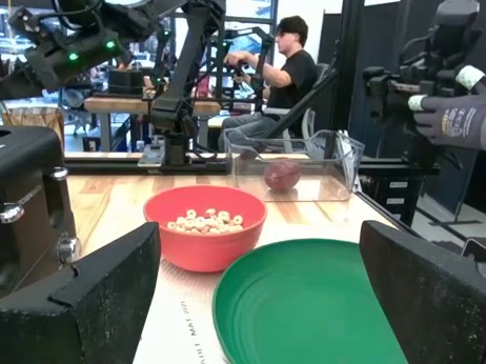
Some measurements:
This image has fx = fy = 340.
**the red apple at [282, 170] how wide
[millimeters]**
68

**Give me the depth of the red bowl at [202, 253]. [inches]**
14.6

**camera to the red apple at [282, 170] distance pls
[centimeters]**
64.4

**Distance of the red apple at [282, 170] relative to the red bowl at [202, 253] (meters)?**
0.317

